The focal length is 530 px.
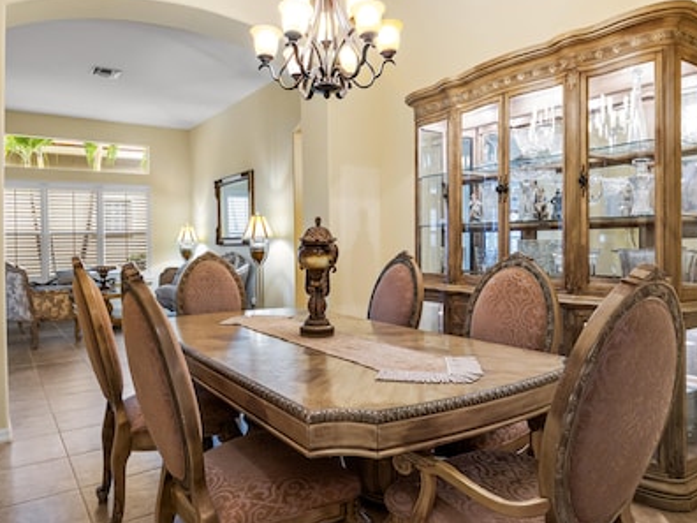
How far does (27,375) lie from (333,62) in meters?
3.85

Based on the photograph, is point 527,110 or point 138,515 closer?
point 138,515

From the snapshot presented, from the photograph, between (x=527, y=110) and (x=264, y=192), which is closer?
(x=527, y=110)

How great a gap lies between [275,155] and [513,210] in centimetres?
399

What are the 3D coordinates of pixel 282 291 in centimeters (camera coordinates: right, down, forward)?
(-79, 35, 624)

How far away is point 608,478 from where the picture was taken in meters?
1.17

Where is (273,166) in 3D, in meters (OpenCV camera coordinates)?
(-0.93, -1.18, 6.42)

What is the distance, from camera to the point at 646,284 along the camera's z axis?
3.65 ft

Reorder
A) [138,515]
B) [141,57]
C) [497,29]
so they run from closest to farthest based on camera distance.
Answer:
1. [138,515]
2. [497,29]
3. [141,57]

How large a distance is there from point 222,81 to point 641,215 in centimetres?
516

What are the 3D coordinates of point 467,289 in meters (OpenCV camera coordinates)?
(0.69, 0.16, 3.11)

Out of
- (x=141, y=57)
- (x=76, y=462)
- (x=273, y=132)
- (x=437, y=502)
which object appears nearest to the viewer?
(x=437, y=502)

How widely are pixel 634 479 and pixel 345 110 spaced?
3390 mm

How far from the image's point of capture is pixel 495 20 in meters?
3.39

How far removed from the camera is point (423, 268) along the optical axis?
359cm

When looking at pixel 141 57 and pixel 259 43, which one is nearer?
pixel 259 43

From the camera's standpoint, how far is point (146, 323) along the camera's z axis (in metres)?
1.33

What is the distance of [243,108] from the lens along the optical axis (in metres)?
7.03

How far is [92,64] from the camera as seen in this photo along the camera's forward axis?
18.2 ft

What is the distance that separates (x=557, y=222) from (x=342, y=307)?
6.34 ft

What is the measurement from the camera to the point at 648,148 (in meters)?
2.38

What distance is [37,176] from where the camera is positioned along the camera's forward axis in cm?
775

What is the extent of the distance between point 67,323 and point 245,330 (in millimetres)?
5937
